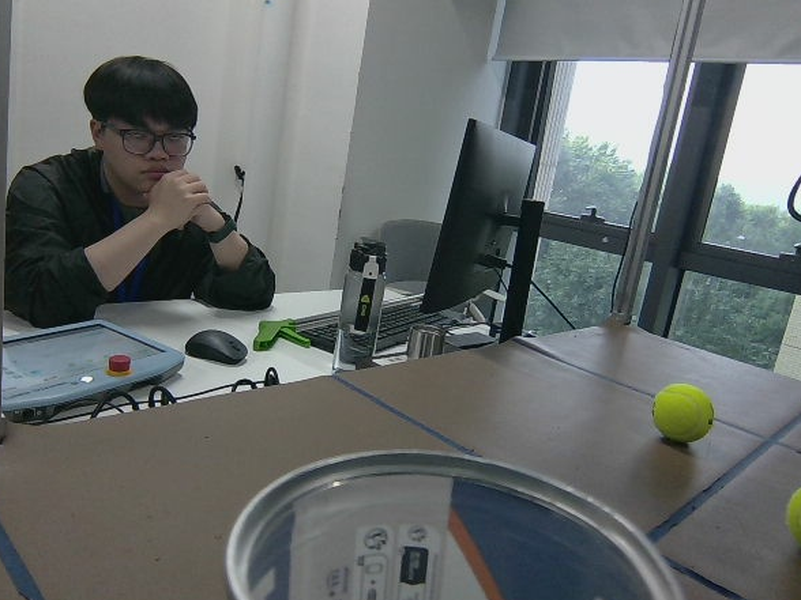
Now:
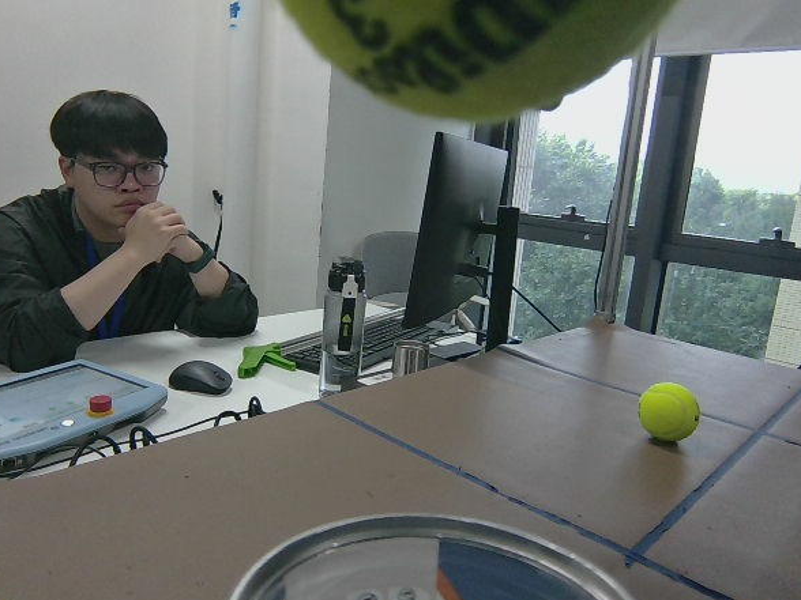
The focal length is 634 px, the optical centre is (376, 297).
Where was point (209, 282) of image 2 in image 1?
[228, 253]
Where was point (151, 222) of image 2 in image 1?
[176, 189]
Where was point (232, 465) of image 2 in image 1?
[250, 430]
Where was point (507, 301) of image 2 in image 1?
[525, 293]
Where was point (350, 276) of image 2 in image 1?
[372, 257]
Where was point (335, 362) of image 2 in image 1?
[351, 342]
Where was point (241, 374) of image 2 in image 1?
[256, 347]
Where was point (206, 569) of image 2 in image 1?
[224, 524]
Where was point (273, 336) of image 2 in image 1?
[288, 313]
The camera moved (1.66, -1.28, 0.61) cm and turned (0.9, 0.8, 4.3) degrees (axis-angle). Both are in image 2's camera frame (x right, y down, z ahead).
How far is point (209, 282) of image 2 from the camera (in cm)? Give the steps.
Match in image 1: (228, 253)
Lens distortion: small
With the camera's turn undone = (228, 253) rotated by (-0.9, -0.8, -4.3) degrees = (216, 274)
Disparity in y = 274 - 282 = -8 px, too small to triangulate
Estimated depth: about 129.3 cm
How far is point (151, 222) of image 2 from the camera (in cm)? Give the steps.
Match in image 1: (176, 189)
Lens distortion: small
With the camera's turn undone = (176, 189) rotated by (-0.9, -0.8, -4.3) degrees = (160, 214)
Disparity in x = 160 - 151 = 9 px, too small to triangulate
Estimated depth: about 114.9 cm
